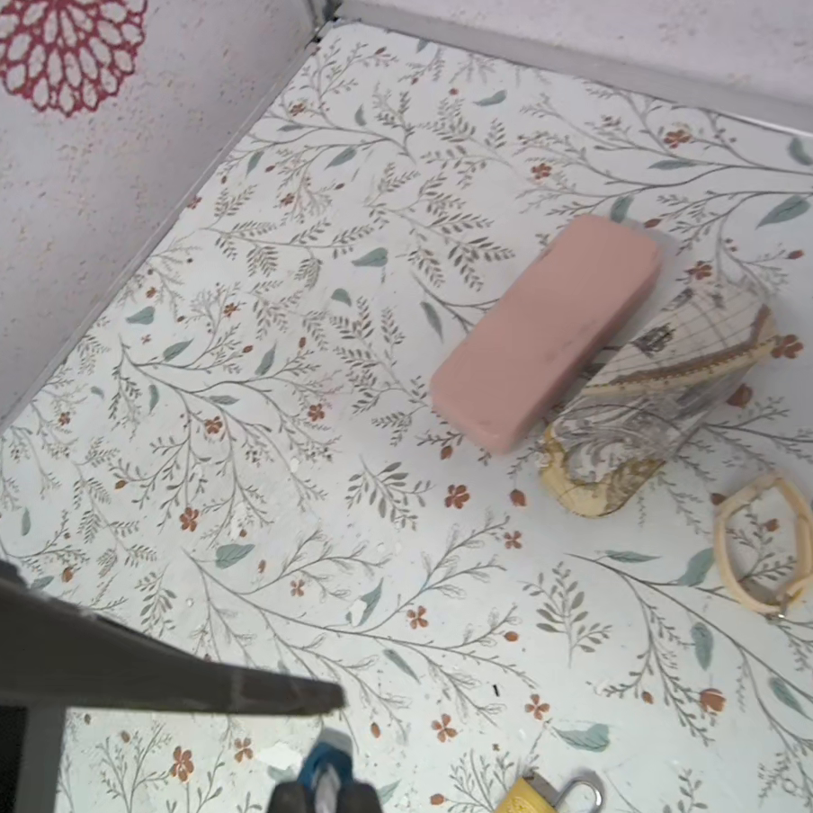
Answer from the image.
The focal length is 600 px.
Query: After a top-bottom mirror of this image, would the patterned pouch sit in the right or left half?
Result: right
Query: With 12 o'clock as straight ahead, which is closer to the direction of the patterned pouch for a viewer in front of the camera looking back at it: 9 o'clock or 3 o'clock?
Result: 9 o'clock
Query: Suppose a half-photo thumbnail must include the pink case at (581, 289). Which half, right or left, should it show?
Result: right
